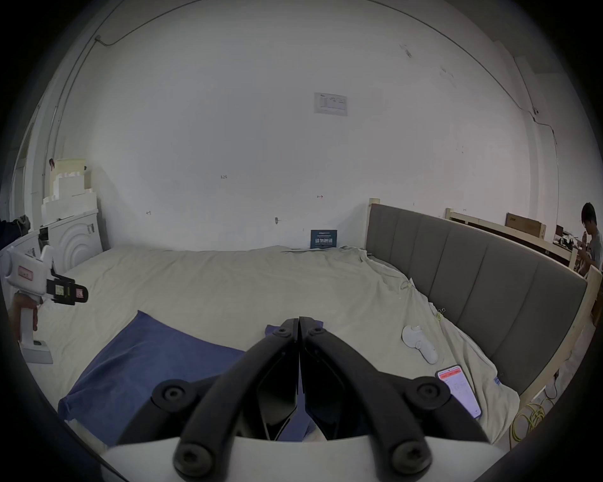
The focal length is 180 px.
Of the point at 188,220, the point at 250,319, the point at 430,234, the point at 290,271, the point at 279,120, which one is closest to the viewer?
the point at 250,319

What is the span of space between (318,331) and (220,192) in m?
1.148

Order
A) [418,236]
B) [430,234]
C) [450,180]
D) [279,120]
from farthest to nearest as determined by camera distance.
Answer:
[450,180] → [279,120] → [418,236] → [430,234]

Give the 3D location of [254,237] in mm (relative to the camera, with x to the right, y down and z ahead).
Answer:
(-302, -24, 1143)

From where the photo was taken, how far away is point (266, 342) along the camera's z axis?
77 millimetres

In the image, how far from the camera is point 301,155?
1035 mm

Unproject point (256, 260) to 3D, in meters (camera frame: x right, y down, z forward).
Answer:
(-0.238, 0.104, 0.922)

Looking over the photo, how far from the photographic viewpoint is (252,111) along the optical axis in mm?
920

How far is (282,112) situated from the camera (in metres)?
0.943

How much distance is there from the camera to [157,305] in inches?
18.47

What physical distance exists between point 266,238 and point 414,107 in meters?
1.527

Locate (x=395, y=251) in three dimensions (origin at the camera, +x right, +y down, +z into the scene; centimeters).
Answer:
(43.6, 5.0, 75.8)

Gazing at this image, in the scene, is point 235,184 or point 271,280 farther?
point 235,184

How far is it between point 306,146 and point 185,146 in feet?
2.635

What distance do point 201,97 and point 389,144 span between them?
134.4 centimetres

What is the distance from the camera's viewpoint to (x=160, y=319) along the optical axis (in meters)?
0.412

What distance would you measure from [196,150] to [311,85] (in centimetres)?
87.5

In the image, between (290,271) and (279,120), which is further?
(279,120)

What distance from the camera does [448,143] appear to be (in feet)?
3.437

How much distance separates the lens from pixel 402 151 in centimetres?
106.7

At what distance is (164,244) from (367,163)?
1551 millimetres

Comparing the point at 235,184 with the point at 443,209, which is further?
the point at 443,209

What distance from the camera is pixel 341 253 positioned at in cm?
103.8
